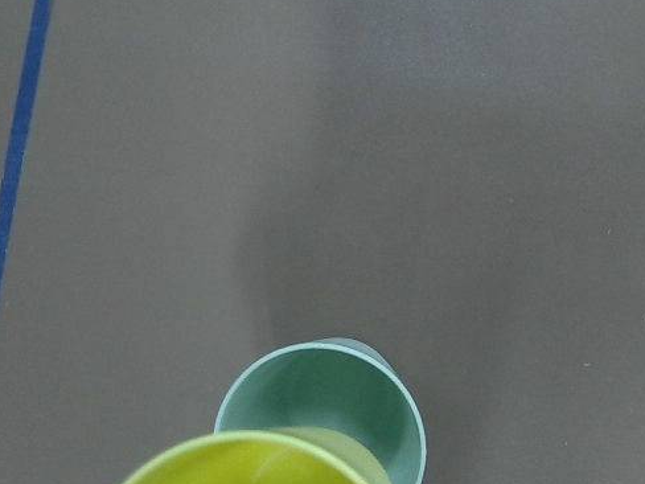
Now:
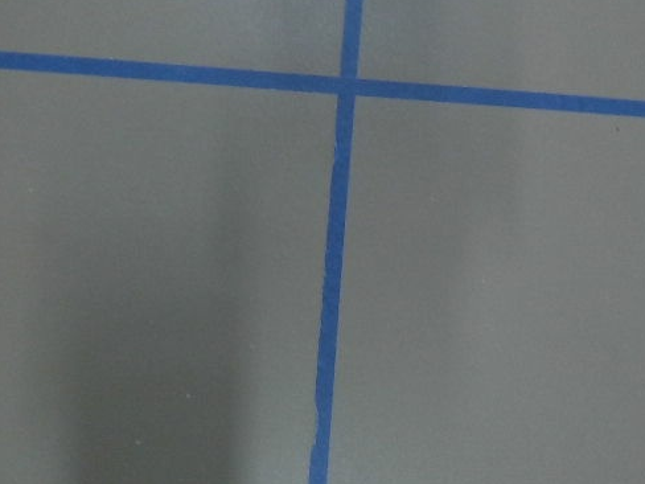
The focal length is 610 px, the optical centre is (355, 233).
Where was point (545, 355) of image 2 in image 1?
out of view
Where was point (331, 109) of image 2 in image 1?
out of view
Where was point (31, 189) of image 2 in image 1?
[484, 74]
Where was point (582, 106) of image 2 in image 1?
out of view
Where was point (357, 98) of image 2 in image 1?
out of view
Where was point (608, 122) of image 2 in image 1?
out of view
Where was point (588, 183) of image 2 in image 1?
out of view
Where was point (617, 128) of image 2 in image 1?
out of view
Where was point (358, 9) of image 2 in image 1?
out of view
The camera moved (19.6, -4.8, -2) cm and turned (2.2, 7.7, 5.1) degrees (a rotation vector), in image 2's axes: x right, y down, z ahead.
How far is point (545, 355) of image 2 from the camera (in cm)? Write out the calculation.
Match in image 1: out of view, so can't triangulate
Depth by eye ≈ 35.2 cm
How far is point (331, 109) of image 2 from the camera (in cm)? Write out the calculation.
Match in image 1: out of view, so can't triangulate
Depth by eye ≈ 35.2 cm
